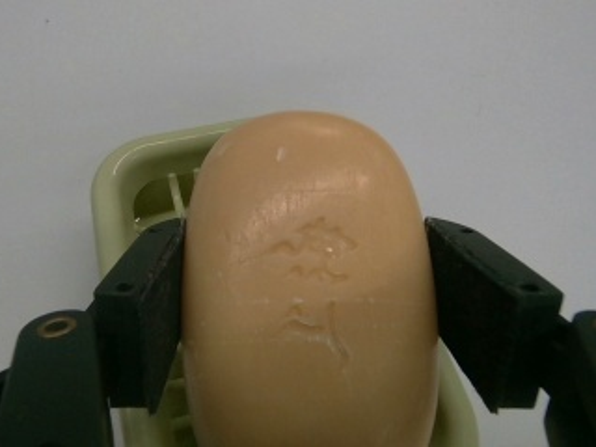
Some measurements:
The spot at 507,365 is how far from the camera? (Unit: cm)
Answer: The spot at 507,365 sits about 7.1 cm away.
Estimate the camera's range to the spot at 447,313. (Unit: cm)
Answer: It's roughly 8.7 cm from the lens.
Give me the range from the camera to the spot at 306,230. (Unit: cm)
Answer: It's 7.8 cm away.
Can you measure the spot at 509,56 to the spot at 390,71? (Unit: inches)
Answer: They're about 2.7 in apart.
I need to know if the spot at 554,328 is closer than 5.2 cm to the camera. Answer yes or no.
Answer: No
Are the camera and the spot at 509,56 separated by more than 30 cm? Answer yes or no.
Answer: No
